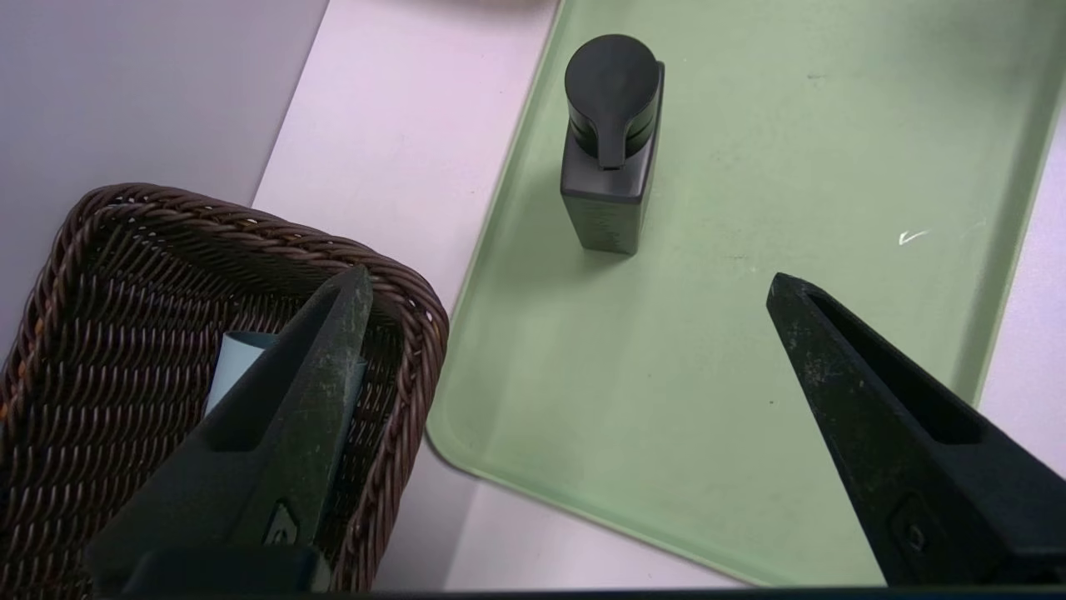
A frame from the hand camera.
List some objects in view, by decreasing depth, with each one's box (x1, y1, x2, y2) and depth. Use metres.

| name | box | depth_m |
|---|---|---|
| green tray | [429, 0, 1066, 585] | 0.288 |
| brown wicker basket | [0, 183, 448, 598] | 0.283 |
| light blue cup | [204, 332, 277, 417] | 0.254 |

